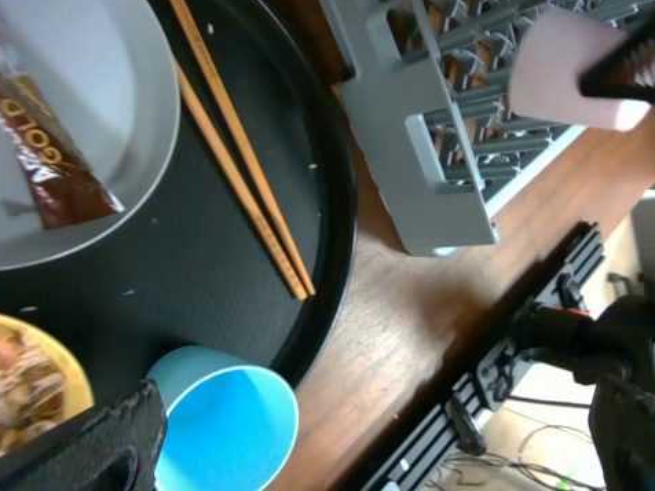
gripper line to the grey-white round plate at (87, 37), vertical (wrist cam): up: 6.7 cm
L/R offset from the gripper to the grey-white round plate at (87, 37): left: 16.4 cm
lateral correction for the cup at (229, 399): left
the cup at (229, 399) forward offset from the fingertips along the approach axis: 13.8 cm
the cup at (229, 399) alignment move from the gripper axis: left: 9.6 cm, then down: 13.9 cm
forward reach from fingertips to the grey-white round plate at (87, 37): 20.2 cm
